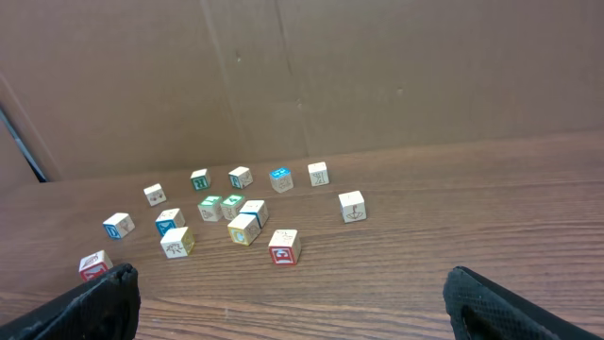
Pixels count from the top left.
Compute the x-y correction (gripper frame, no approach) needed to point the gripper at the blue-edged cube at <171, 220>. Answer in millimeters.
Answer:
Move the gripper 201 mm left and 198 mm down.
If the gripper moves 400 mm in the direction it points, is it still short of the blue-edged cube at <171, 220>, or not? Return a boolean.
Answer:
False
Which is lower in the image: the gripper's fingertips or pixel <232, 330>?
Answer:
Pixel <232, 330> is lower in the image.
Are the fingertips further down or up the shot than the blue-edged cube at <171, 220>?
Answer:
In the shot, the fingertips appear further down.
